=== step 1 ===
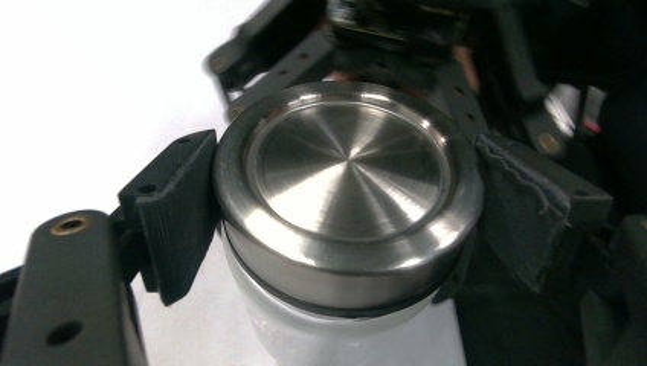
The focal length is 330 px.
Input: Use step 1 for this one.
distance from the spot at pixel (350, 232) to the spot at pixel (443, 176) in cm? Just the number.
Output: 3.1
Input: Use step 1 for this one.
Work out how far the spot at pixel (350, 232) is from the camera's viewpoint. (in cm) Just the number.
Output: 7.8
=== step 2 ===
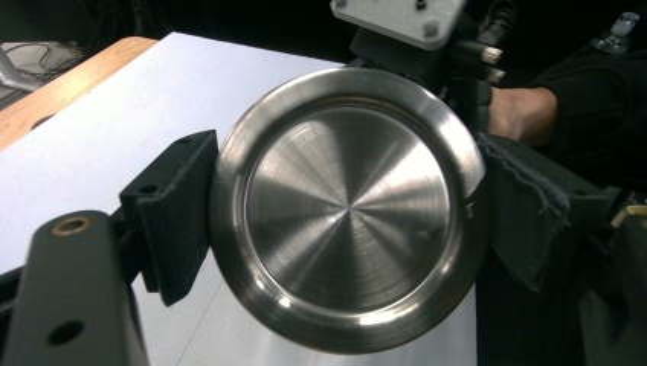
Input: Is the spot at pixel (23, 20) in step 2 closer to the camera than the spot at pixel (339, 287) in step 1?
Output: no
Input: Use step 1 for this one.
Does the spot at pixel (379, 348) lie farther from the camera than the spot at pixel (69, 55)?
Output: no
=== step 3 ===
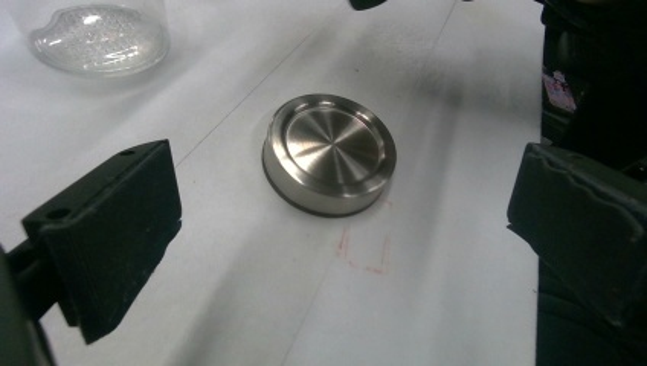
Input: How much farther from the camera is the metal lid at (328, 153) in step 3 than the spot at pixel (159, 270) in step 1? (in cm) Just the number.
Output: 10.0
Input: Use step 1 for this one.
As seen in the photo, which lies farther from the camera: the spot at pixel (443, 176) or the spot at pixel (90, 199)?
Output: spot at pixel (90, 199)
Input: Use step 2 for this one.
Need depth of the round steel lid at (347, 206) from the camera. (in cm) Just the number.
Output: 9.0
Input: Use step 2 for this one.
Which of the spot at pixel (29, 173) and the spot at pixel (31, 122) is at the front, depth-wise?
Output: spot at pixel (29, 173)
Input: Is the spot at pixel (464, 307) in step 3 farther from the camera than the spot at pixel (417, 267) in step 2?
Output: yes
